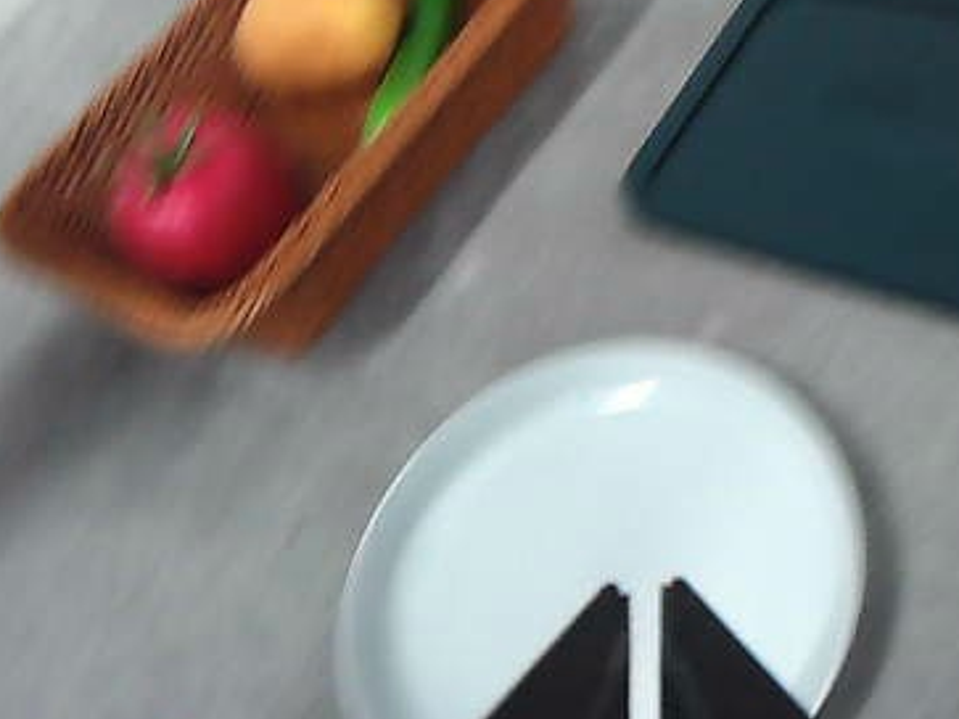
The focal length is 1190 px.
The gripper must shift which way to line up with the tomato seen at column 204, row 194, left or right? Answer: left
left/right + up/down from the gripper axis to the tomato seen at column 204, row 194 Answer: left by 18.5 centimetres, down by 5.6 centimetres
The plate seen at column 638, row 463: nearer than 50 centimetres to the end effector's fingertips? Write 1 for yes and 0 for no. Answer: 1
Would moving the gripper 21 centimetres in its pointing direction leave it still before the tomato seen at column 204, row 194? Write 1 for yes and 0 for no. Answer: 1
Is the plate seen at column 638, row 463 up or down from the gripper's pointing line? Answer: down
